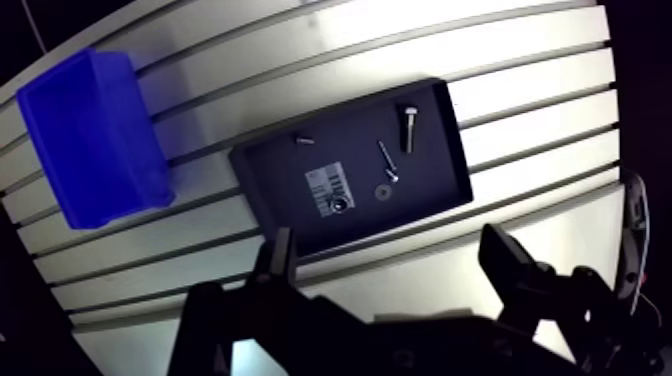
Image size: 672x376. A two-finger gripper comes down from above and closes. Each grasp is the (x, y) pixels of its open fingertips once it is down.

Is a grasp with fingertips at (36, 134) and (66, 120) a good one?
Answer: Yes

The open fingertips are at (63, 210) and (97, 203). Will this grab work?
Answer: No

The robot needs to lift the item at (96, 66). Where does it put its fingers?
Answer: [[99, 104], [140, 83]]

